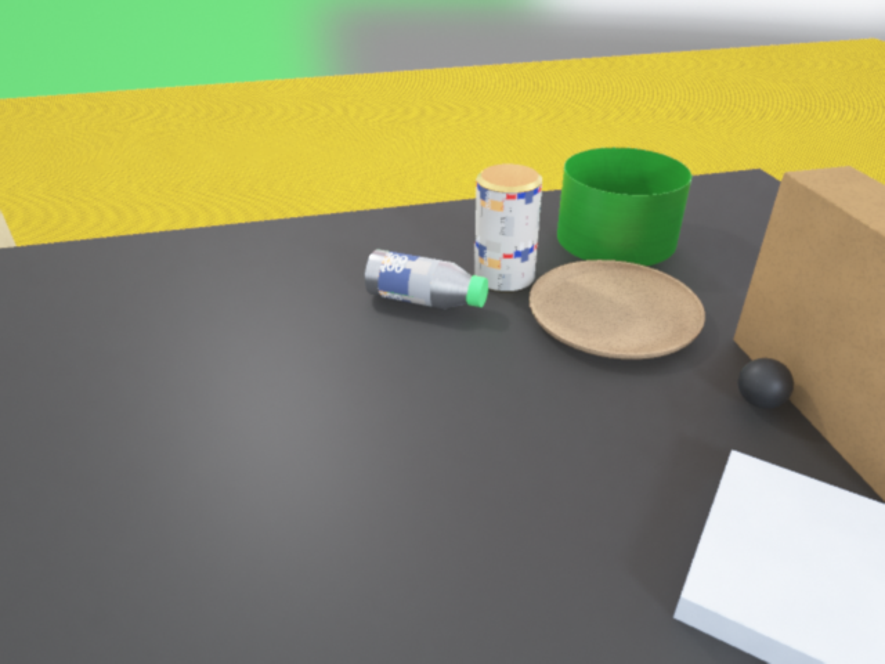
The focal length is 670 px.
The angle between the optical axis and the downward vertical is 54°.
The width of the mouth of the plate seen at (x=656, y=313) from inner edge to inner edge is 16.6 centimeters.
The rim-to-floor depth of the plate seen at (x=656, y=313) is 1.1 centimeters.
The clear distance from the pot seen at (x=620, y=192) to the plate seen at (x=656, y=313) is 1.3 centimeters.
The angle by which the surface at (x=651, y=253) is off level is 90°.
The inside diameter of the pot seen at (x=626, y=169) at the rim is 14.1 centimeters.
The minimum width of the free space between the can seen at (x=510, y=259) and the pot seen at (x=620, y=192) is 6.7 centimeters.
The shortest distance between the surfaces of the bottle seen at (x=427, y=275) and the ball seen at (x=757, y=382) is 24.7 centimeters.
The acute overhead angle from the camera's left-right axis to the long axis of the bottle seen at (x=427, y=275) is 21°.
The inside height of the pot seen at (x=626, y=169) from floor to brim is 8.4 centimeters.
